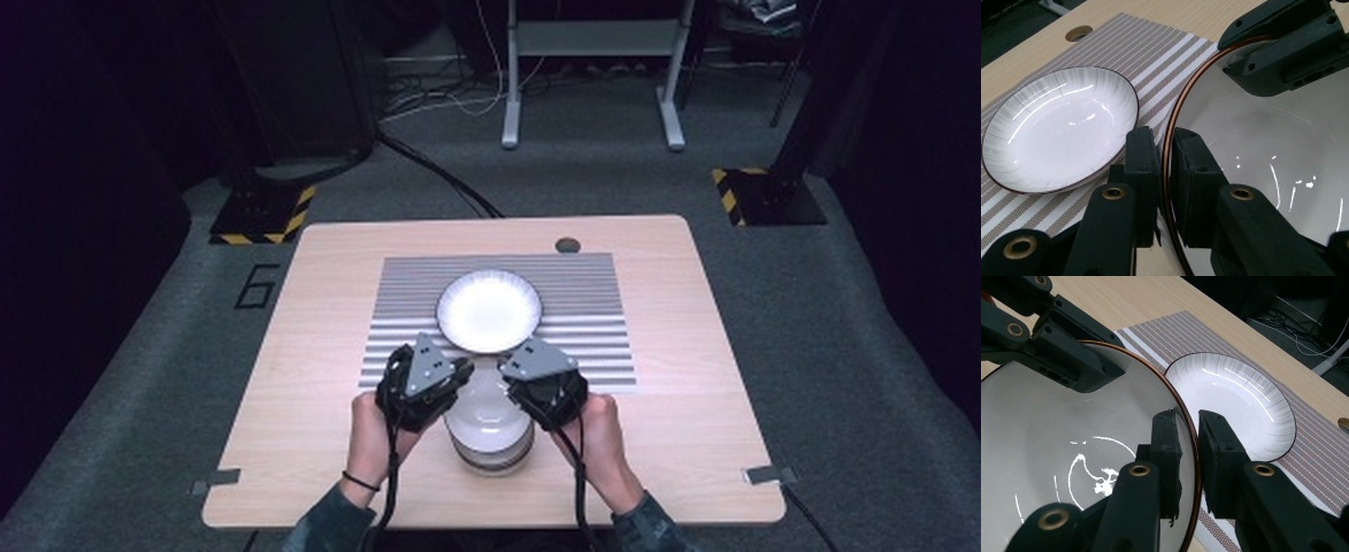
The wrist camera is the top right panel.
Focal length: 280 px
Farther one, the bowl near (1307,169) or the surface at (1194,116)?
the bowl near (1307,169)
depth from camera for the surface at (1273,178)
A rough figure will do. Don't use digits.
sixteen centimetres
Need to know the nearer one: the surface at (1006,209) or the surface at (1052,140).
the surface at (1006,209)
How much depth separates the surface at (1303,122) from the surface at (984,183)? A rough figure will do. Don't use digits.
fifteen centimetres
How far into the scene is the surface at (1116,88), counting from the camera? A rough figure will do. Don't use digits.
thirty-three centimetres
